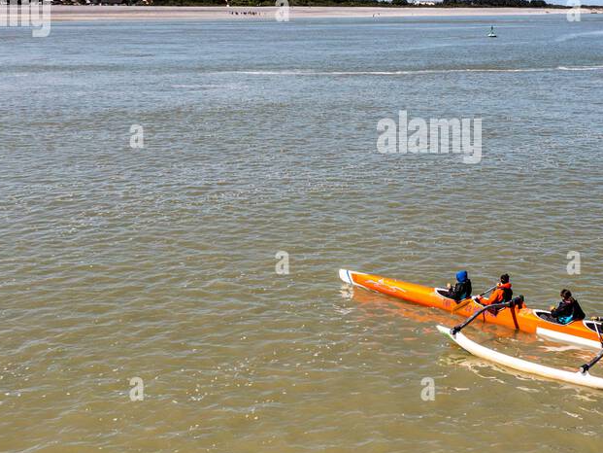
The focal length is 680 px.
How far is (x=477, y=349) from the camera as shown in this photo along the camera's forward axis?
1795cm

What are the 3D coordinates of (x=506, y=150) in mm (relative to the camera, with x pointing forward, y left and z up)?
(38457, -11967, 4448)

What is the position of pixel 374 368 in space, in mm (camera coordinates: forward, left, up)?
(17612, -1898, -3619)

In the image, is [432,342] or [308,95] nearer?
[432,342]

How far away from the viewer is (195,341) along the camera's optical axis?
19.4 m

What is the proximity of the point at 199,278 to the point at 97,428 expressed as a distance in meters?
7.59

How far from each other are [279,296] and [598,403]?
33.1ft

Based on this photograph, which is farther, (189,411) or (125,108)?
(125,108)

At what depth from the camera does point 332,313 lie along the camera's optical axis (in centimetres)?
2056

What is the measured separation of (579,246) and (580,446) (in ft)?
37.0

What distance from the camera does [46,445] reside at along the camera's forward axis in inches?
619

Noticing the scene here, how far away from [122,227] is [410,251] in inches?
440

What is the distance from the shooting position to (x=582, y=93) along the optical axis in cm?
5875

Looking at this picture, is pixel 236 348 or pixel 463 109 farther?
pixel 463 109

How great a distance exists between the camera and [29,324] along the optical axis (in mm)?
20852

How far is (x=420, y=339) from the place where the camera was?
1893cm

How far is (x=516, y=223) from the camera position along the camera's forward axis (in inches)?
1043

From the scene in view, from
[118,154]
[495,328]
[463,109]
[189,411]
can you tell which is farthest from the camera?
[463,109]

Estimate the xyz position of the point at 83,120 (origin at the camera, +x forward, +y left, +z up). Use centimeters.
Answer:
(5072, 1484, 751)

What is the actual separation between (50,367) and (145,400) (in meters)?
3.14

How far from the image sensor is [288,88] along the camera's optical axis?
215ft

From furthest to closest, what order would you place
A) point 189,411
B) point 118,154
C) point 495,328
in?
point 118,154 > point 495,328 > point 189,411

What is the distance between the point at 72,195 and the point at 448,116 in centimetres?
2841
